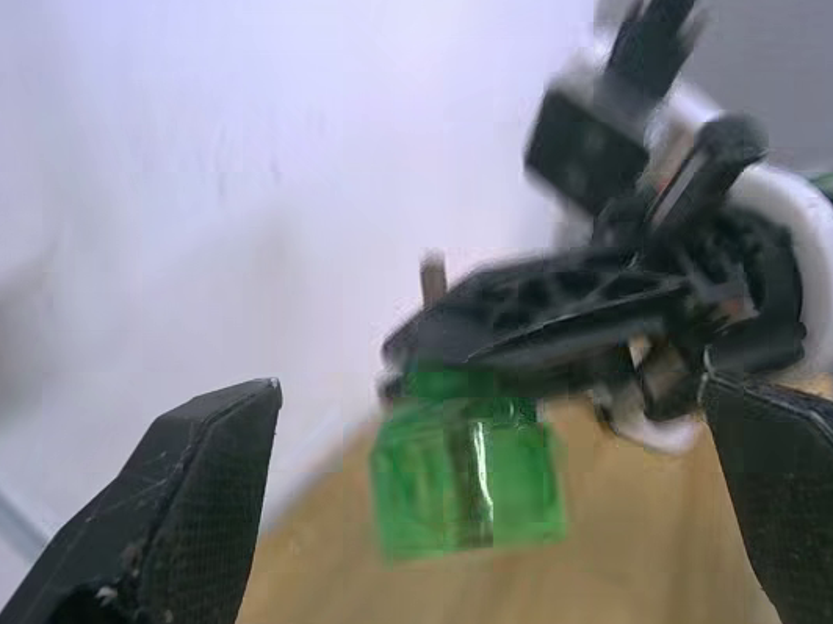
Exceeds 0.6 inches in width: the small green bottle? Reply YES or NO. -> YES
